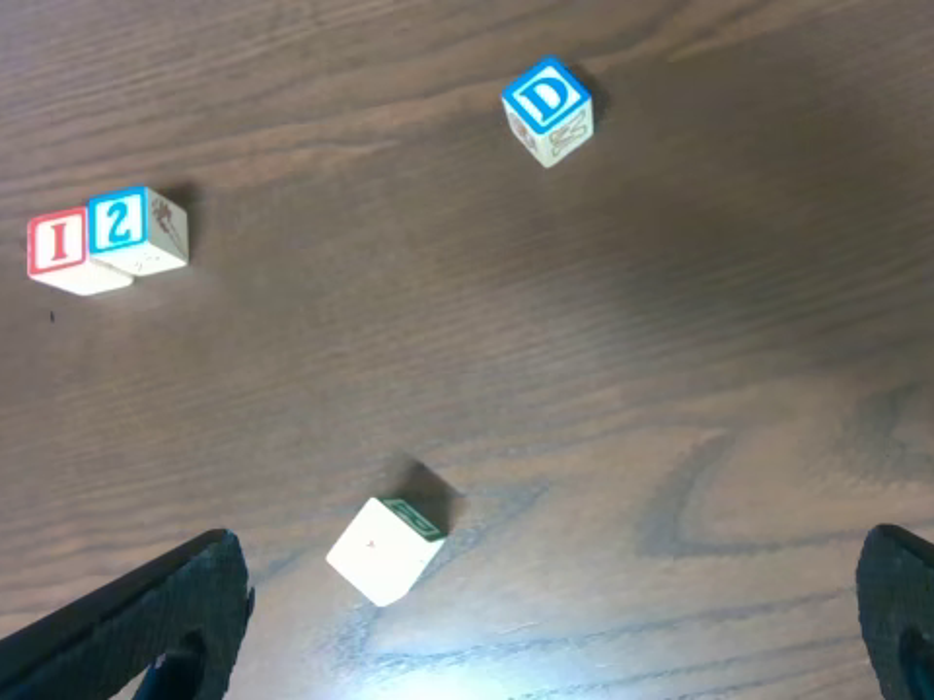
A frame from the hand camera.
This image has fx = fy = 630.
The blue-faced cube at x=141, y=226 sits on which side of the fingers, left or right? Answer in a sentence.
To bring the tool in line with the blue-faced cube at x=141, y=226, nudge it left.
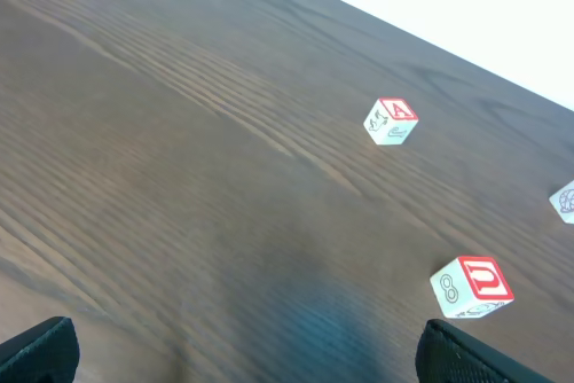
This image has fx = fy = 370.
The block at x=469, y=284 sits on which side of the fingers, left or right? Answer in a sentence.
To bring the tool in line with the block at x=469, y=284, nudge it right.
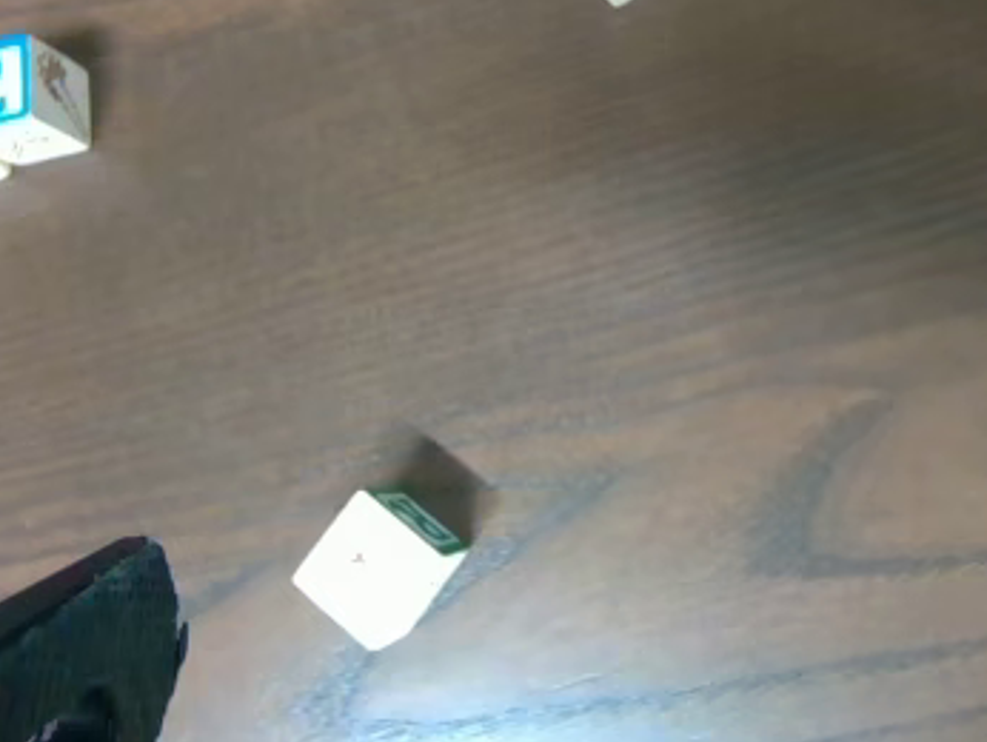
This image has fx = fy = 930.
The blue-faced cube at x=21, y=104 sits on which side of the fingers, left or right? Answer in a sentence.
To bring the tool in line with the blue-faced cube at x=21, y=104, nudge it left.
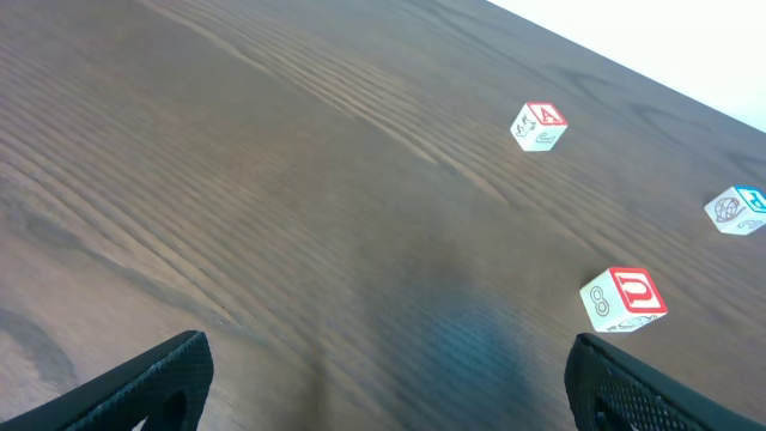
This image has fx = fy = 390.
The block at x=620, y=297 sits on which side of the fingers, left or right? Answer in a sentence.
To bring the tool in line with the block at x=620, y=297, nudge it right.
